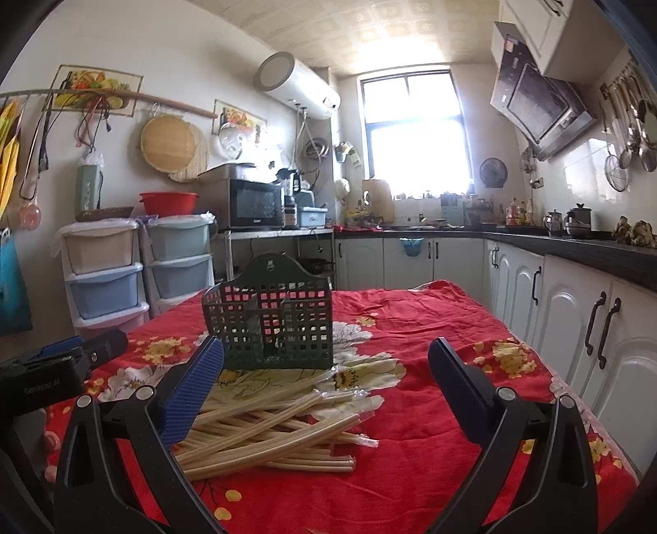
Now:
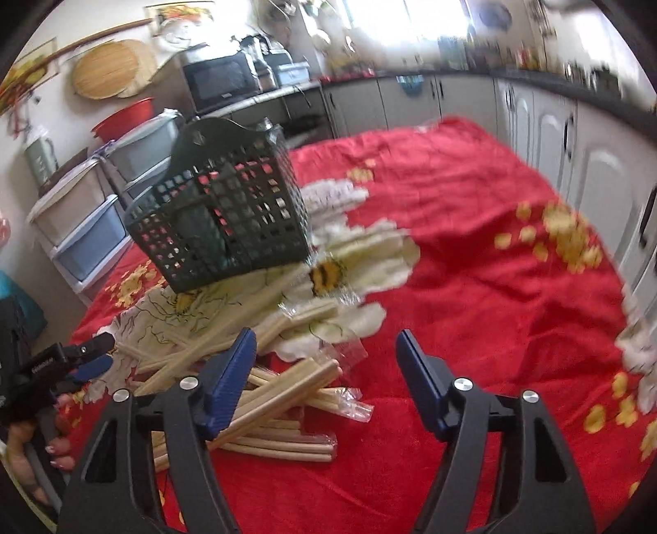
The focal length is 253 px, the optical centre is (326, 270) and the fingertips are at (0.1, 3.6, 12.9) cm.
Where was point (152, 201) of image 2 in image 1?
[218, 296]
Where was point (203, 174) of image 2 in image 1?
[265, 292]
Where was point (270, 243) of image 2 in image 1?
[307, 353]
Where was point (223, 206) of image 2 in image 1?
[286, 319]
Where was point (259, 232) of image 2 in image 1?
[302, 344]
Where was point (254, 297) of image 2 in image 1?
[292, 384]
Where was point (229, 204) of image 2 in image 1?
[290, 319]
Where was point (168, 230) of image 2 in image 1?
[231, 322]
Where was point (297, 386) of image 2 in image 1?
[329, 428]
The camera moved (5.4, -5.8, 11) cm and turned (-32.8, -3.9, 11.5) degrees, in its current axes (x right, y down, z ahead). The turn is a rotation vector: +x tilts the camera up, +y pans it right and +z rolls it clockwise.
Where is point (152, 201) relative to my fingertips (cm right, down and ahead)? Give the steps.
In image 1: (218, 296)
Lens distortion: too large to triangulate
Depth ≈ 23.9 cm
Right of the camera ≈ -20.5 cm
Down from the camera ≈ -8.1 cm
From the fingertips = (right, down, depth) - fingertips = (-20.5, -8.1, 23.9) - (0.1, 3.6, 12.9) = (-20.6, -11.7, 11.0) cm
Would the fingertips close on that exact spot? no
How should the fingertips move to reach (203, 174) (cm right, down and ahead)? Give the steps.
In image 1: (265, 292)
Lens distortion: too large to triangulate
Depth ≈ 24.2 cm
Right of the camera ≈ -13.6 cm
Down from the camera ≈ -10.7 cm
From the fingertips = (right, down, depth) - fingertips = (-13.6, -10.7, 24.2) - (0.1, 3.6, 12.9) = (-13.7, -14.3, 11.3) cm
Would the fingertips close on that exact spot? no
